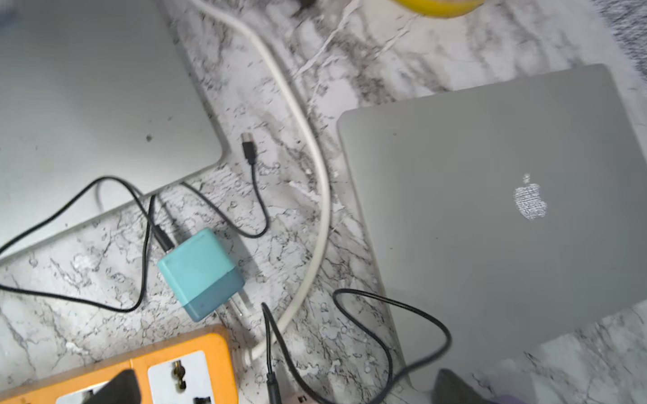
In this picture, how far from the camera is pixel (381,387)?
approx. 23.3 centimetres
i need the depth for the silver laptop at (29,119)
approx. 18.8 centimetres
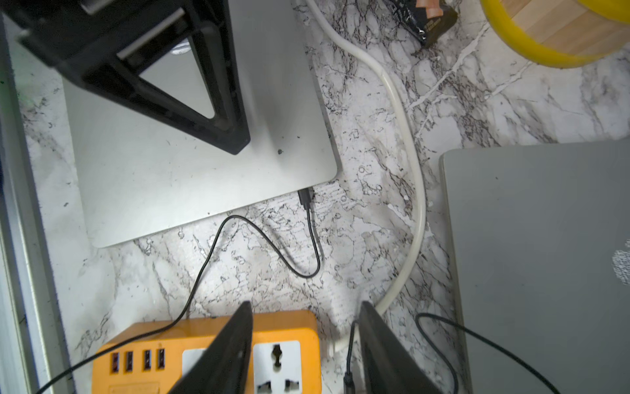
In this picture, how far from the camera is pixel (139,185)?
approx. 18.0 centimetres
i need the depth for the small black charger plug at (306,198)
approx. 19.0 centimetres
